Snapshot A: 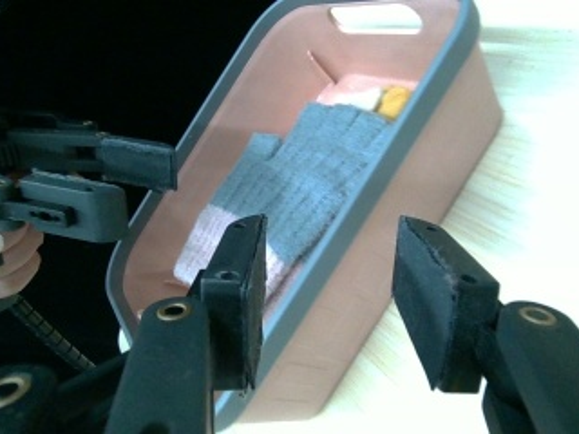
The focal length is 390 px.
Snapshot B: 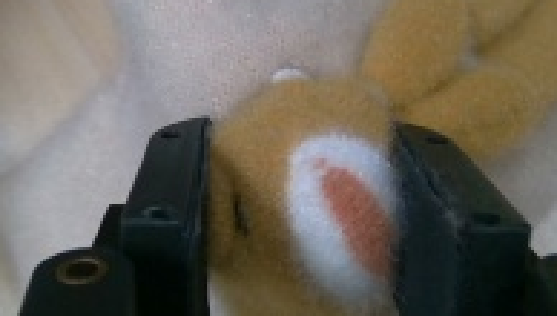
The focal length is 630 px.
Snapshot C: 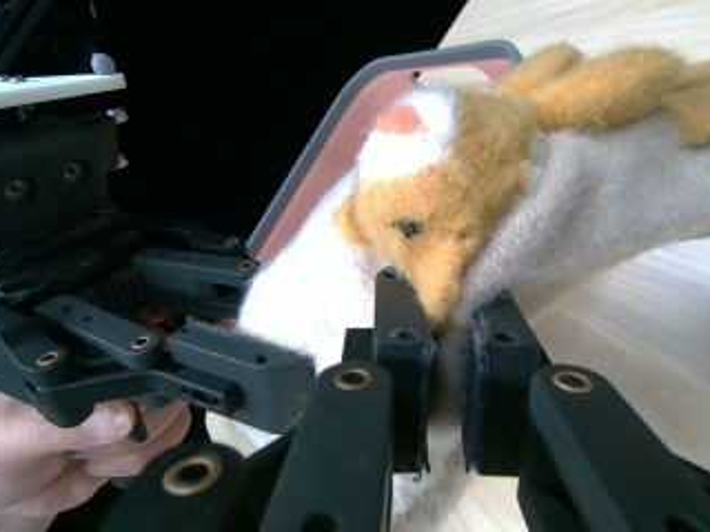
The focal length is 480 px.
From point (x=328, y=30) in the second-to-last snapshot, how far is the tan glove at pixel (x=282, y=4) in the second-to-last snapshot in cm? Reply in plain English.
Between point (x=328, y=30) in the second-to-last snapshot and the tan glove at pixel (x=282, y=4) in the second-to-last snapshot, the distance is 0.8 cm.
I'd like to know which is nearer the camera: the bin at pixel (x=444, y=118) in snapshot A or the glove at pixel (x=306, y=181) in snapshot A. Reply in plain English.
Of the bin at pixel (x=444, y=118) in snapshot A and the glove at pixel (x=306, y=181) in snapshot A, the one in front from the camera's view is the bin.
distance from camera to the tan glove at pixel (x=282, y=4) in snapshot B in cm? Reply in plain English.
The scene depth at the tan glove at pixel (x=282, y=4) in snapshot B is 10.0 cm.
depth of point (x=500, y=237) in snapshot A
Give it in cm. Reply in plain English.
Looking through the camera, point (x=500, y=237) in snapshot A is about 21.5 cm away.
